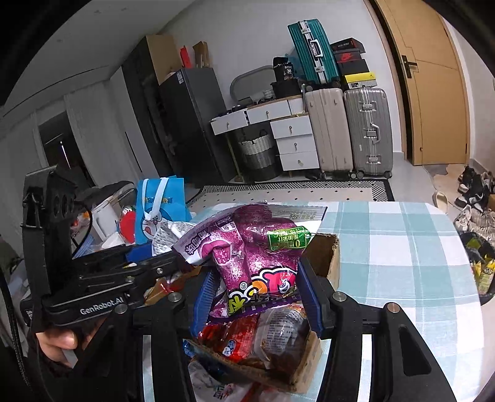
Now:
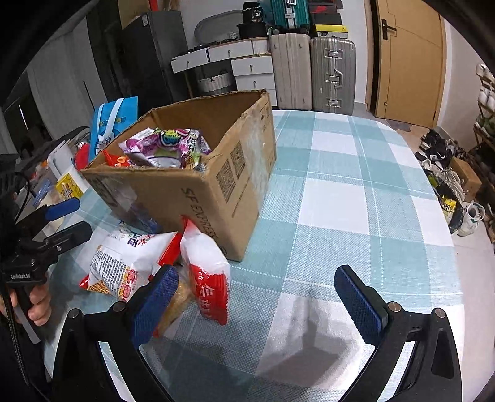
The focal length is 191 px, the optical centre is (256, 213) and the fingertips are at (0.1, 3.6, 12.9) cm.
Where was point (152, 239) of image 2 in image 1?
[234, 392]
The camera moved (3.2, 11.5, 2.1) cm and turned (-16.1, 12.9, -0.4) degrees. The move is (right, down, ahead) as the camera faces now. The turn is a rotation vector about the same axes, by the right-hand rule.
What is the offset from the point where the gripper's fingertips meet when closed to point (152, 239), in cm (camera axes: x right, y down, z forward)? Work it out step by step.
Match in image 1: (234, 392)
Lens distortion: too large to triangulate
Estimated depth ≈ 14.2 cm
Right of the camera ≈ -8.7 cm
Down from the camera ≈ 2.1 cm
Offset = (right, down, depth) - fingertips = (-8.7, 2.1, 14.2) - (0.1, 3.6, 12.9) = (-8.8, -1.5, 1.3) cm
Would closing now pinch that exact spot? no
